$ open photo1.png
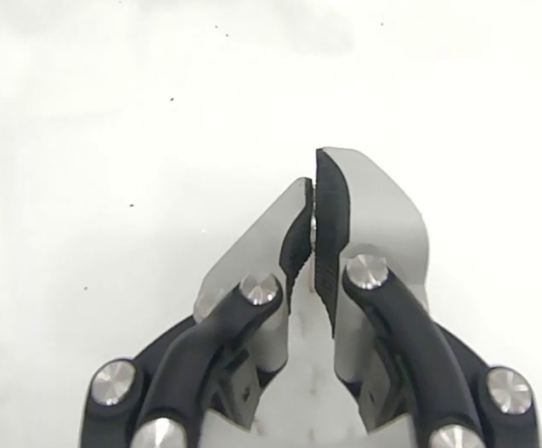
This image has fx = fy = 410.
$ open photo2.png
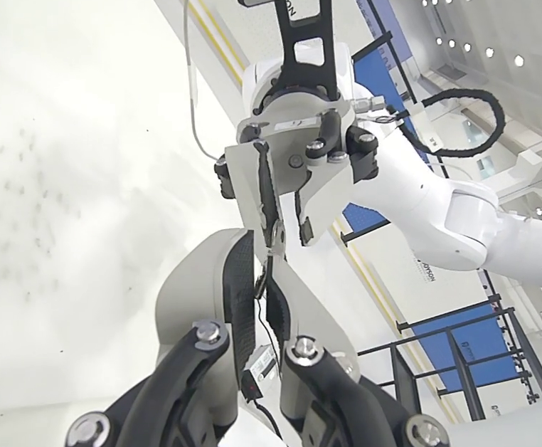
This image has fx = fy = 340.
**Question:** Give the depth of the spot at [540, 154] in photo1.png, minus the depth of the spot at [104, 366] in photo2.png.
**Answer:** -9.1 centimeters

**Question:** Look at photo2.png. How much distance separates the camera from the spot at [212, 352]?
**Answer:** 8.4 centimeters

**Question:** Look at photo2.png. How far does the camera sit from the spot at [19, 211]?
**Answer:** 24.0 centimeters

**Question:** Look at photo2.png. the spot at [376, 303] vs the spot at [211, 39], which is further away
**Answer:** the spot at [376, 303]

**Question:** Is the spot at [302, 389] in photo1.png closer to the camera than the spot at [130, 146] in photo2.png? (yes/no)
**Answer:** yes

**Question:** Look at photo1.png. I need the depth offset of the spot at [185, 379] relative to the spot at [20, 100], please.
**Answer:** -7.9 centimeters

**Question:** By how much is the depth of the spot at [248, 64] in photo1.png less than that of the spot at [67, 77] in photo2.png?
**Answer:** 18.6 centimeters

